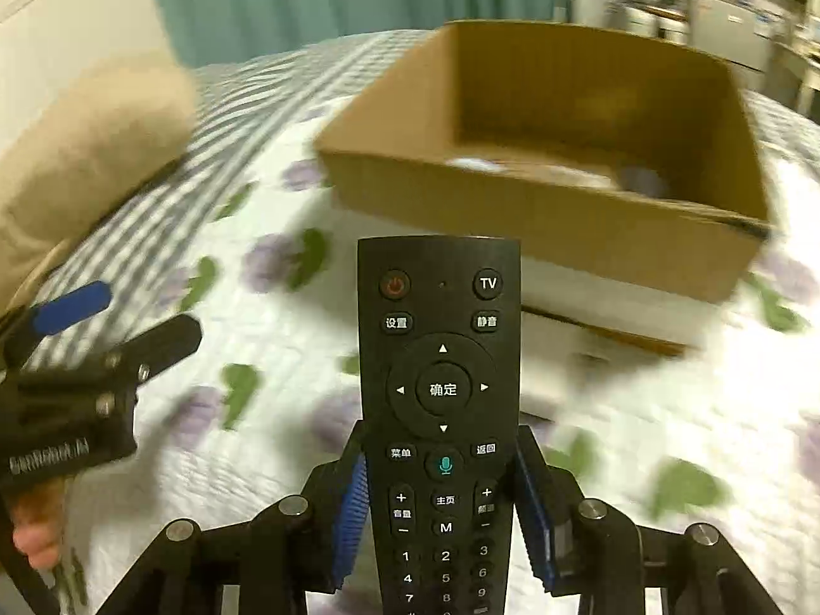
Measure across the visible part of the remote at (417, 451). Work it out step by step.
Physical size ≈ 4.3 cm
Edges: (361, 451), (516, 451)
Size in the image = 516 - 361 = 155 px
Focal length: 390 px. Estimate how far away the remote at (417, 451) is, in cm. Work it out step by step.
Distance from the camera = focal length · physical size / size in the image = 390 · 4.3 / 155 = 10.8 cm
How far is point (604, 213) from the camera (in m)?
0.143
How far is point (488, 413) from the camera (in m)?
0.103
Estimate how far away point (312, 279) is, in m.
0.263
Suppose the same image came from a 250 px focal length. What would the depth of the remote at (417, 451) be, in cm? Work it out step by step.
Distance from the camera = focal length · physical size / size in the image = 250 · 4.3 / 155 = 6.9 cm
